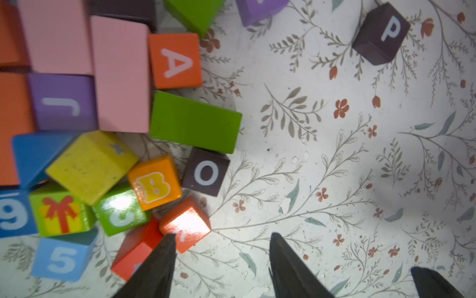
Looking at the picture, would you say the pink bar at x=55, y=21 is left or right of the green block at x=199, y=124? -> Left
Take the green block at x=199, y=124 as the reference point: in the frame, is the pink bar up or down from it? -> Up
